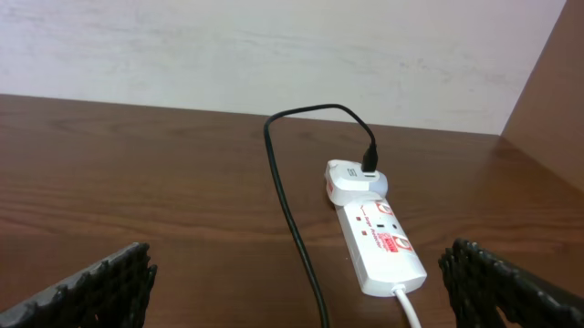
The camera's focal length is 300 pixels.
The distance from the camera to the white adapter at (390, 270) is 27.6 cm.
The real-world length of the white adapter at (390, 270) comes to approximately 15.8 cm.
